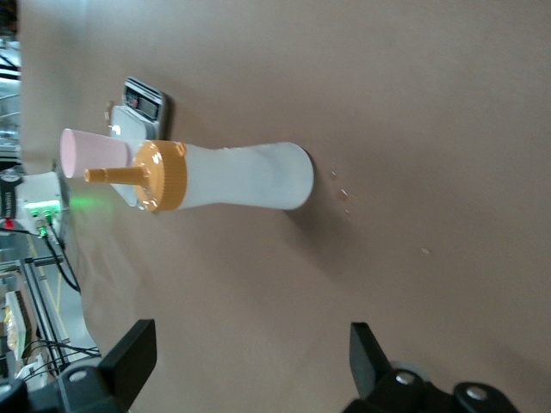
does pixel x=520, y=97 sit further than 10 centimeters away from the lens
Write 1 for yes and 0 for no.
1
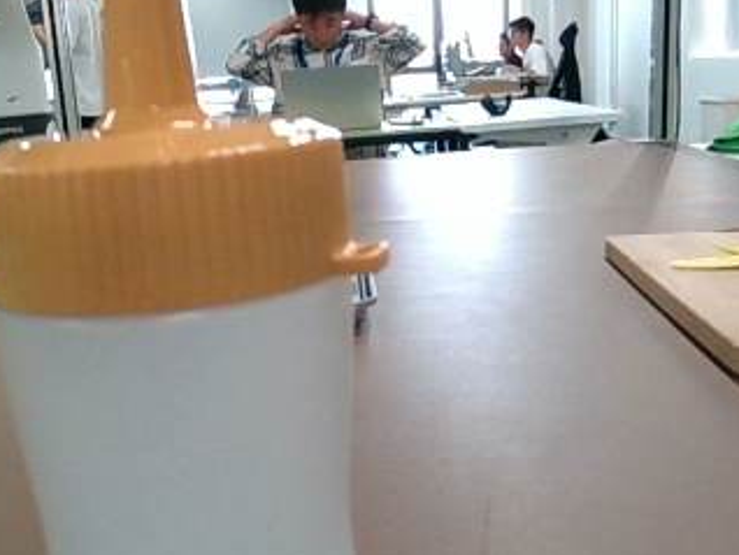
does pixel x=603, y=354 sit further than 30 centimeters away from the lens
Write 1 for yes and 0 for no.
1
